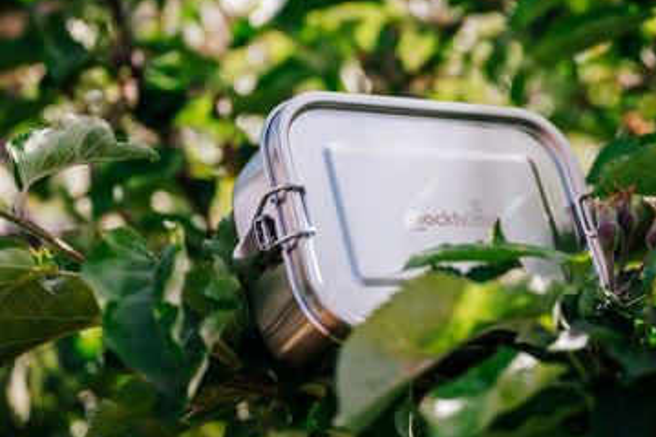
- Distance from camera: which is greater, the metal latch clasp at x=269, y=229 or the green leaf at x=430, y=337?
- the metal latch clasp
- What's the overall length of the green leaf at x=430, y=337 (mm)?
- approx. 90 millimetres
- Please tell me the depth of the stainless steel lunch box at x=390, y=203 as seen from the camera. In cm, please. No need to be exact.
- approx. 59 centimetres
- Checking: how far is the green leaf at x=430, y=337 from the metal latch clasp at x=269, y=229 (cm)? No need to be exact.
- approx. 12 centimetres
